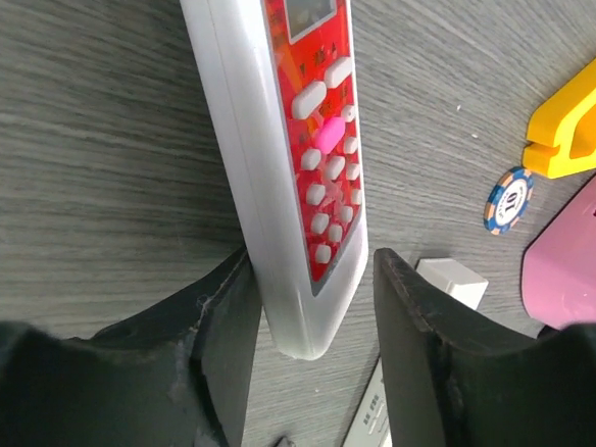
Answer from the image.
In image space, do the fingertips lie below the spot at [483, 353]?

No.

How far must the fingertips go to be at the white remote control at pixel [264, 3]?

8.5 centimeters.

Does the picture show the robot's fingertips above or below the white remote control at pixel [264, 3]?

Below.

